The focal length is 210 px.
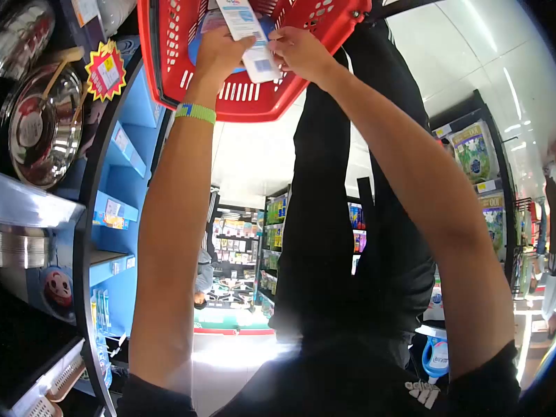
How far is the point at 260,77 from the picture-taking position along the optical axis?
0.294 m

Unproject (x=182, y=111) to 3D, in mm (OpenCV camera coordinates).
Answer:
(-112, -115, 217)

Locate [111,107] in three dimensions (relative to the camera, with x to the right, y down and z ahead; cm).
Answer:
(-34.9, -21.4, 31.2)

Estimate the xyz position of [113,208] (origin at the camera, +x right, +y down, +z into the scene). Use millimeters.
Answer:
(-466, 2, 475)

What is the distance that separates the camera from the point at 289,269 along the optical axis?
410mm

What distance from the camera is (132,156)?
59.5cm

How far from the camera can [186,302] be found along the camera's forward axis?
20.2cm

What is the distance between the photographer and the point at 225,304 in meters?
3.955

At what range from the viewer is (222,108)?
47.8 cm

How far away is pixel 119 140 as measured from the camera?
0.450 metres

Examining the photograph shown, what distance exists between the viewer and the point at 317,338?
380 millimetres

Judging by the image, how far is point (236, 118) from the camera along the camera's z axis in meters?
0.476
